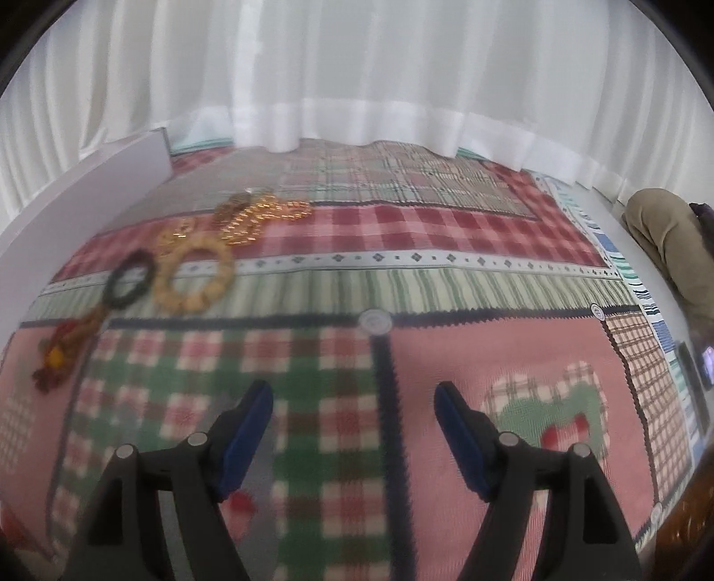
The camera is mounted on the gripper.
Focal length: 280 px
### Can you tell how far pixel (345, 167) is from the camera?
36.4 centimetres.

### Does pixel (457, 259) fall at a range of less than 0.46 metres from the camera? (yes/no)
Yes.

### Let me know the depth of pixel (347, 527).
10.6 centimetres.

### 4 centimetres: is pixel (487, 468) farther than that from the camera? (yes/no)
Yes.

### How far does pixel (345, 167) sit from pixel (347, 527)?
40.8 centimetres.

